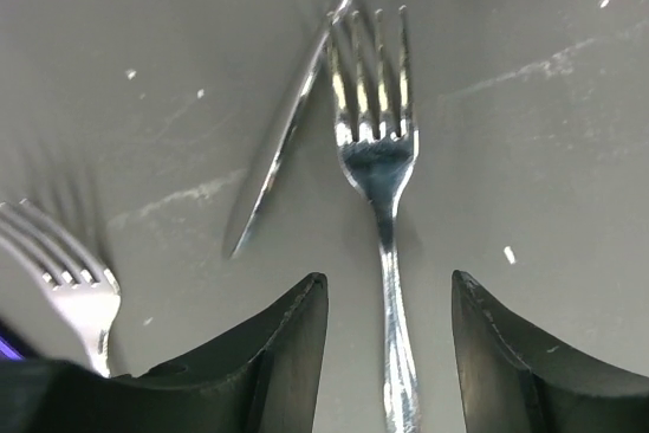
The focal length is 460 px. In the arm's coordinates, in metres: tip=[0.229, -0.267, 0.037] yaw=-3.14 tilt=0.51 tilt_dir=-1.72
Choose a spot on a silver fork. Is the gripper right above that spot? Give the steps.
Silver fork: at (79, 286)
Going straight down, the gripper lands at: (382, 251)
Gap right in the picture ≈ -0.113 m
Gap up in the picture ≈ -0.010 m
Picture right, in the arm's axes = (cos(yaw), sin(yaw)) = (cos(-3.14), sin(-3.14)) = (-1.000, -0.002)
Picture up, in the arm's axes = (-sin(yaw), cos(yaw)) = (0.002, -1.000)
Move = gap right × picture right + gap up × picture up = -0.113 × (-1.000, -0.002) + (-0.010) × (0.002, -1.000) = (0.113, 0.010) m
Goal = tip + move = (0.229, -0.267) + (0.113, 0.010) = (0.342, -0.257) m
Length of the move = √(0.113² + 0.010²) = 0.113 m
Lined up (within 0.02 m)? 0.113 ≥ 0.02, so no
